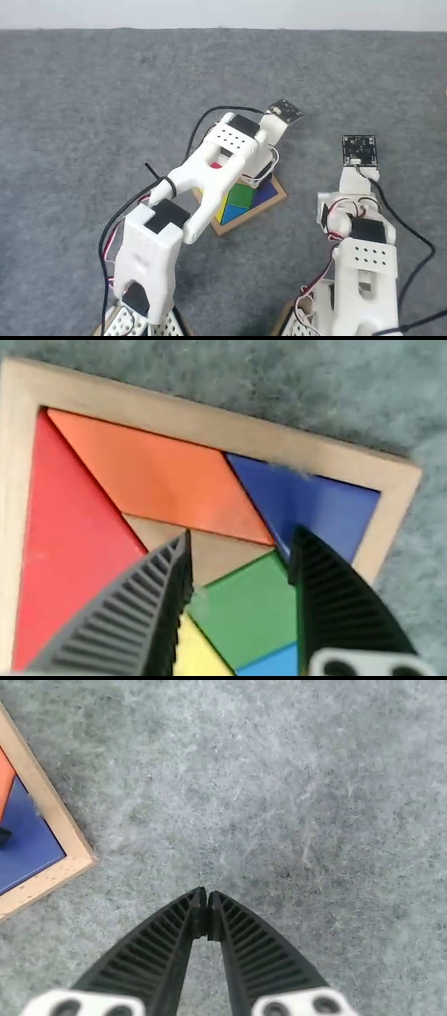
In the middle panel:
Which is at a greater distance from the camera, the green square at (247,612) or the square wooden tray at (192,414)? the green square
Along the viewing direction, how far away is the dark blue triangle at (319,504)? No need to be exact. 123mm
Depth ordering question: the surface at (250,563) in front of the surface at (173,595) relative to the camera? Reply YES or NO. NO
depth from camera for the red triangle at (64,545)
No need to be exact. 127mm
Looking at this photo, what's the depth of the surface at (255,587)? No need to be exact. 133mm
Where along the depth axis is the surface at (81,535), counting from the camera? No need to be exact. 126mm
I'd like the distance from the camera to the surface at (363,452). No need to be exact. 118mm
